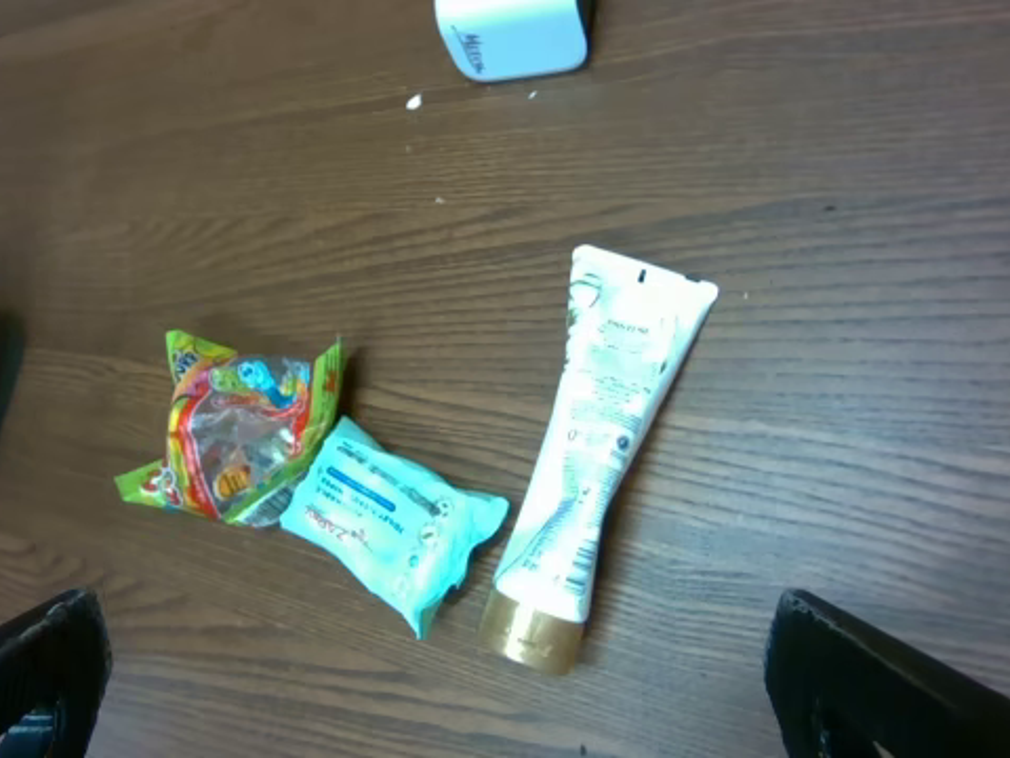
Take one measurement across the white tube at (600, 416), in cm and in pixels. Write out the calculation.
Real size ≈ 20.8 cm
Opposite edges: (524, 661), (648, 263)
Size in pixels = √((648 − 524)² + (661 − 263)²) = 417 px
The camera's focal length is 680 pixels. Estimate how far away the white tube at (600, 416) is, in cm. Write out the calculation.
Distance from the camera = focal length × real size ÷ size in pixels = 680 × 20.8 ÷ 417 = 33.9 cm
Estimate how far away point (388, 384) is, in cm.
43.9
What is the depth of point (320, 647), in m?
0.416
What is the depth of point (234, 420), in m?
0.431
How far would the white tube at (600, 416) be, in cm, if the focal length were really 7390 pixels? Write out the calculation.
Distance from the camera = focal length × real size ÷ size in pixels = 7390 × 20.8 ÷ 417 = 368.6 cm
